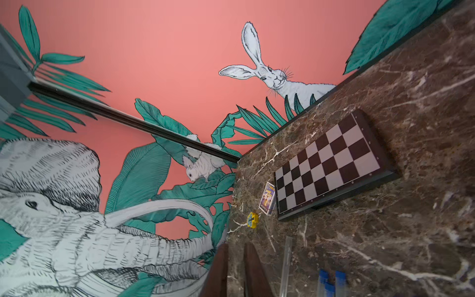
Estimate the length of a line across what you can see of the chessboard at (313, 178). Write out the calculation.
Actual size ≈ 26.6 cm
Endpoints: (277, 198), (378, 143)
Apparent size = √((378 - 277)² + (198 - 143)²) = 115 px
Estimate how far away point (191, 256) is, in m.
0.734
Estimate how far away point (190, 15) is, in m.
0.387
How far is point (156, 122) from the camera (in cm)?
80.7
